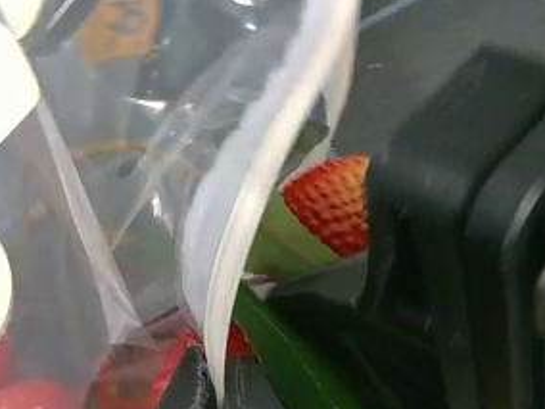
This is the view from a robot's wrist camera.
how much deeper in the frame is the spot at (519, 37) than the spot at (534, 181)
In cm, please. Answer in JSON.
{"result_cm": 20.8}
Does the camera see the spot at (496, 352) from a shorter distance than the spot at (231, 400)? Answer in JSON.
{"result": true}
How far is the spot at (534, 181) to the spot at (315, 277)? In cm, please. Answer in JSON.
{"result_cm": 8.6}
